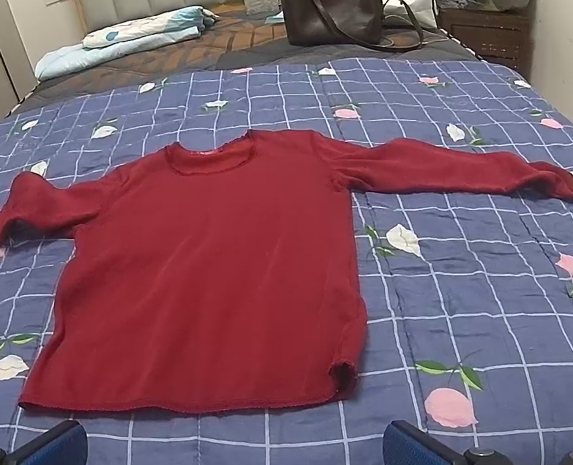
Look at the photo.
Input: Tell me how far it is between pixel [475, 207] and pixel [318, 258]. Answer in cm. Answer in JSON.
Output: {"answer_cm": 25.8}
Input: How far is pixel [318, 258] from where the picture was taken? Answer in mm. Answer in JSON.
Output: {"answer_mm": 550}
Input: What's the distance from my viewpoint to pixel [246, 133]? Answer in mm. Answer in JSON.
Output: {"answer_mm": 828}
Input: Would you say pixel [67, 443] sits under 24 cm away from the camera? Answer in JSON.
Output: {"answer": true}
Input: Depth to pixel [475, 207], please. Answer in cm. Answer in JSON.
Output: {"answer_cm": 62.5}
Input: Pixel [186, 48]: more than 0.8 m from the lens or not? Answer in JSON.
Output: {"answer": true}
